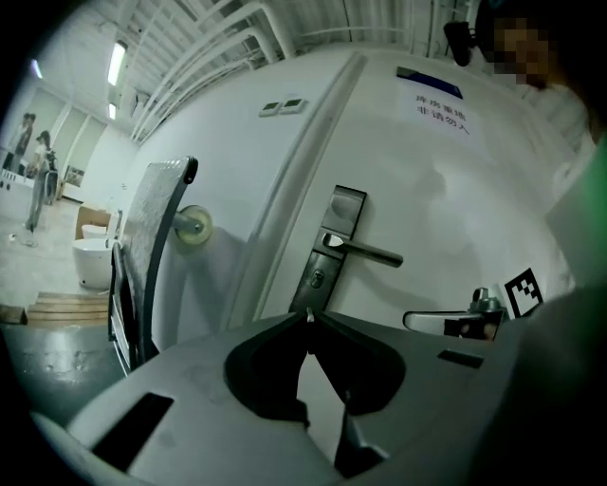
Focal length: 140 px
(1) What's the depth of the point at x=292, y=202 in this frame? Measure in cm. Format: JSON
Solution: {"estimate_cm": 33.3}
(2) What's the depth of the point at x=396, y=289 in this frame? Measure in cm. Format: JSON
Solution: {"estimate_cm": 24.3}
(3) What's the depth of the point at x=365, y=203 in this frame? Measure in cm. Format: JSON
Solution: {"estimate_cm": 28.3}
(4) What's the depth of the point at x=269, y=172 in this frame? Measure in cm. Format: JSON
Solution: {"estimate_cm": 39.6}
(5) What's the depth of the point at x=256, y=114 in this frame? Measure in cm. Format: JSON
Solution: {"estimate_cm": 48.3}
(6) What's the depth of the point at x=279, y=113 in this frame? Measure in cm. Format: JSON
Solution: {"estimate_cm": 44.0}
